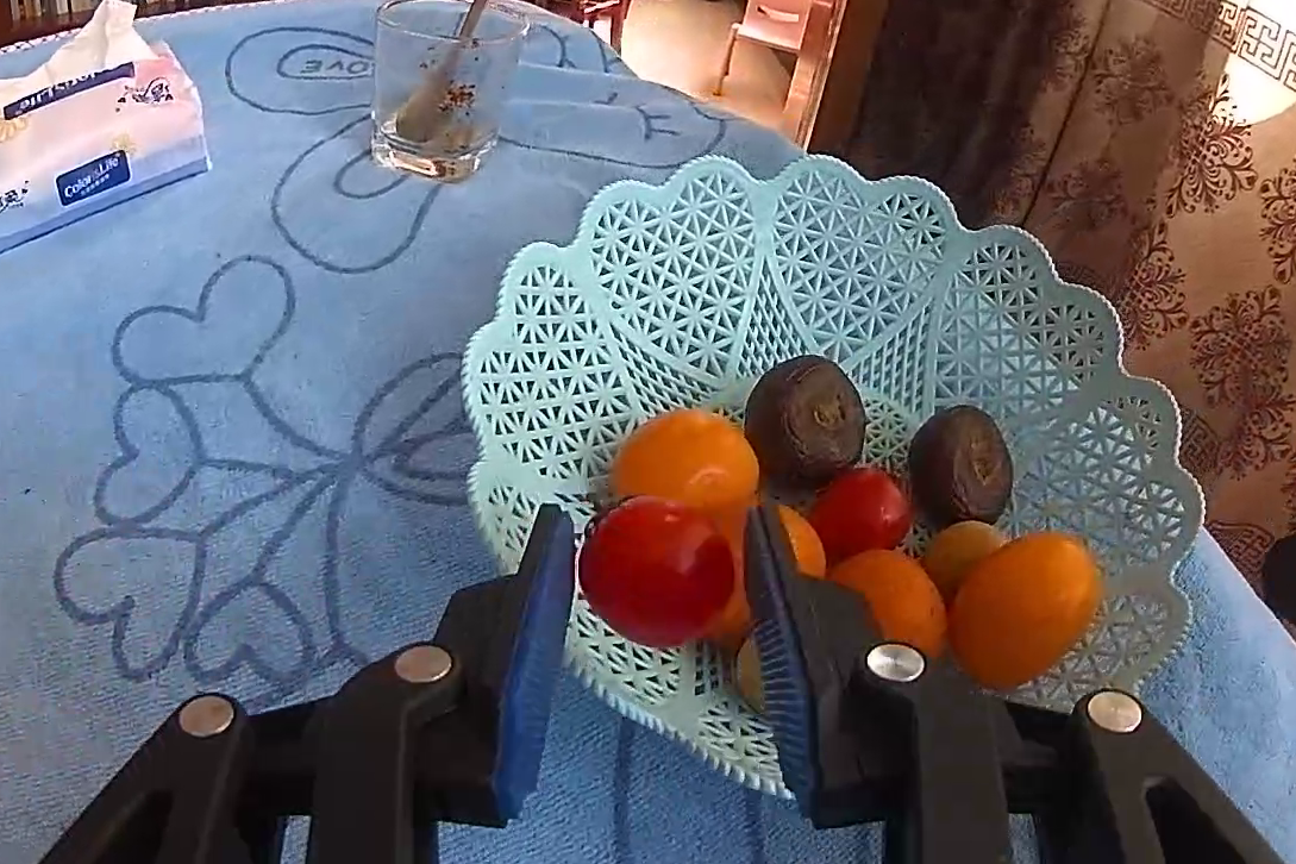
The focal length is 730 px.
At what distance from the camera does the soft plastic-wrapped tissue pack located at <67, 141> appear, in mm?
I'd estimate 236mm.
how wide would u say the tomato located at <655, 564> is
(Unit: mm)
It's about 25mm across.
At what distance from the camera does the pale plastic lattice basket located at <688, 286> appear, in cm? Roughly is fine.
Maybe 25cm.
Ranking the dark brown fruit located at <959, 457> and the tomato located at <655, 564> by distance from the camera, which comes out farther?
The dark brown fruit, it's more distant.
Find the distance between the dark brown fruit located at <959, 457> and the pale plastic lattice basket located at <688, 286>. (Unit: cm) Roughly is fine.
I get 11cm.
